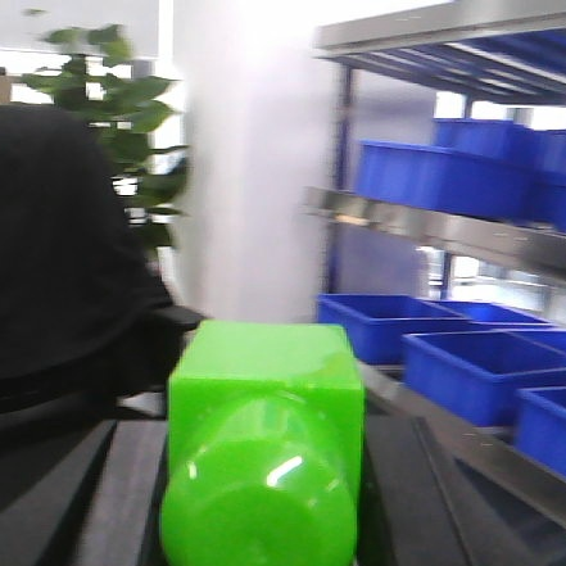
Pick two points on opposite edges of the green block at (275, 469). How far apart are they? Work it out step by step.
Real size ≈ 2.8 cm
Edge pixels: (167, 463), (359, 475)
Apparent size = √((359 - 167)² + (475 - 463)²) = 192 px
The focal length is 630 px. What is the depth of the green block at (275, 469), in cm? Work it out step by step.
Distance = focal length × real size / apparent size = 630 × 2.8 / 192 = 9.2 cm
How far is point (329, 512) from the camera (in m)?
0.08
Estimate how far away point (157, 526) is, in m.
0.09
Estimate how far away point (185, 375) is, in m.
0.10
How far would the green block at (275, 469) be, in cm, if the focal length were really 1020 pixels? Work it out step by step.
Distance = focal length × real size / apparent size = 1020 × 2.8 / 192 = 14.9 cm
